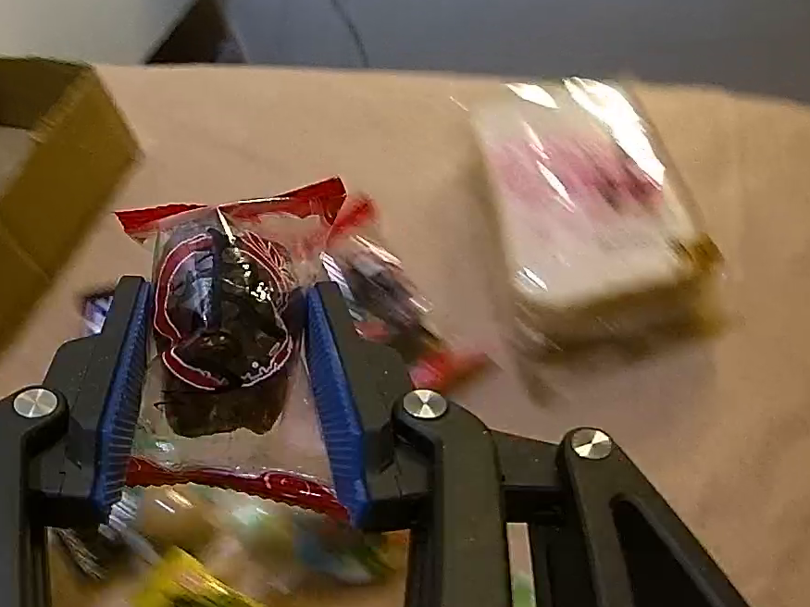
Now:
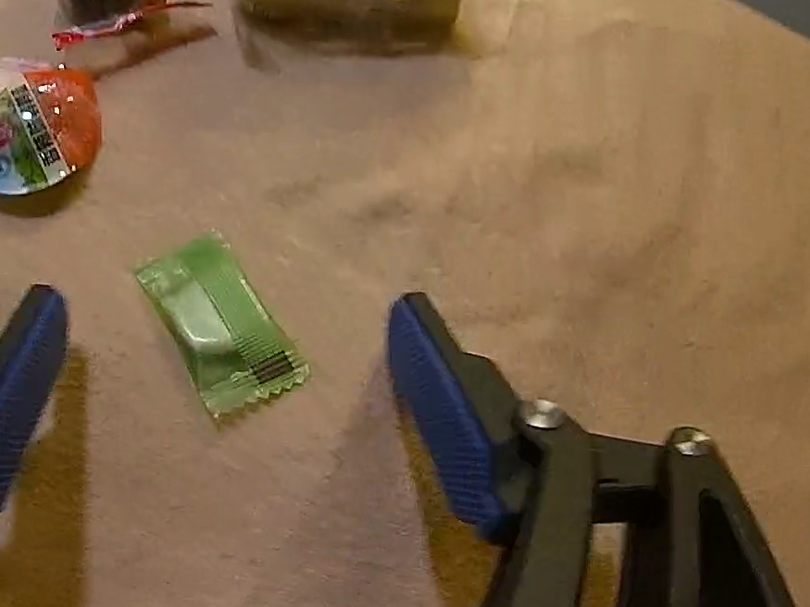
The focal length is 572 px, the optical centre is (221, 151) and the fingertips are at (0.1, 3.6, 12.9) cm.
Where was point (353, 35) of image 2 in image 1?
[615, 342]
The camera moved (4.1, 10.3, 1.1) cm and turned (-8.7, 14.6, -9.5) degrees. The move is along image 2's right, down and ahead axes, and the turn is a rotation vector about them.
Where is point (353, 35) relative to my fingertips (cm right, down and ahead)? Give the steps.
Match in image 1: (615, 342)
Lens distortion: too large to triangulate
Estimated depth ~ 19.6 cm
Right of the camera ~ 4.7 cm
Down from the camera ~ -4.1 cm
From the fingertips = (right, down, depth) - fingertips = (4.7, -4.1, 19.6) - (0.1, 3.6, 12.9) = (4.6, -7.7, 6.7) cm
Between the fingers? no
